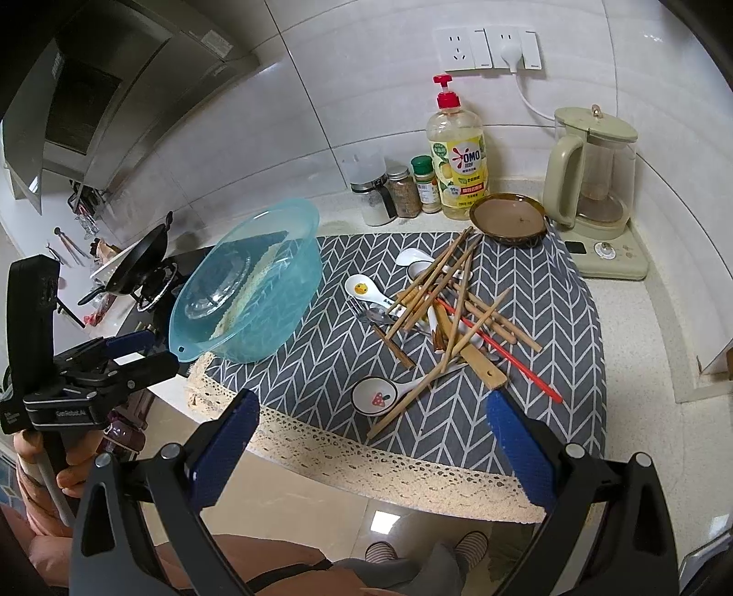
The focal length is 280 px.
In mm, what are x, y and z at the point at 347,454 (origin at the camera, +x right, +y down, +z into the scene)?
(-31, 160, 290)

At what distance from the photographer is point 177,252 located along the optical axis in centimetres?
96.1

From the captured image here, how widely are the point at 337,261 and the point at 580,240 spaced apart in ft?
1.391

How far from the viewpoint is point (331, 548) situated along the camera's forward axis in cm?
80.1

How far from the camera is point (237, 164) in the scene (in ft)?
1.993

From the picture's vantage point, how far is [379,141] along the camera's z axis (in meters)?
0.494

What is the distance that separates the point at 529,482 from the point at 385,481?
227 millimetres

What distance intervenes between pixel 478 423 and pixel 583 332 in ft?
0.591

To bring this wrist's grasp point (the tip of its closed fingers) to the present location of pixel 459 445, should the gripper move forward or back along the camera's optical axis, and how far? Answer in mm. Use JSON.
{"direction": "forward", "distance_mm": 135}

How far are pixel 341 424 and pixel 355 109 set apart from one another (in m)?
0.545

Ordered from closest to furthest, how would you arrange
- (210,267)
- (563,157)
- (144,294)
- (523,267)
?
(563,157), (523,267), (210,267), (144,294)

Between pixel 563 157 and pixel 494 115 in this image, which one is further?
pixel 494 115

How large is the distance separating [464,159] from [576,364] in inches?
13.67

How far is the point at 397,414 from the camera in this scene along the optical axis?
298mm

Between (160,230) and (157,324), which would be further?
(160,230)

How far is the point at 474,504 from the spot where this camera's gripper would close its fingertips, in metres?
0.201

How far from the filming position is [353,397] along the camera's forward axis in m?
0.335

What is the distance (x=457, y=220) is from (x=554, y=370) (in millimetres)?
329

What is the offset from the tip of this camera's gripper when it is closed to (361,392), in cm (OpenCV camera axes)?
(-1.7, 6.1, 20.8)

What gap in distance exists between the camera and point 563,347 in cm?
28.7

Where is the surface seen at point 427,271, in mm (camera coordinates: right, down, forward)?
(76, -60, 395)

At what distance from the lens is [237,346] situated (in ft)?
1.124

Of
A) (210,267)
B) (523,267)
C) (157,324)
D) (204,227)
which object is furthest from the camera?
(204,227)

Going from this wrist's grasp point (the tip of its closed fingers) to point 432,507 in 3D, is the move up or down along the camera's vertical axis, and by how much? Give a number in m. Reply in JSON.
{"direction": "down", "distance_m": 0.159}

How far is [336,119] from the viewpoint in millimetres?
471

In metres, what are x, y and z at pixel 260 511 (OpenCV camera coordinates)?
(-0.506, 0.888, 0.950)
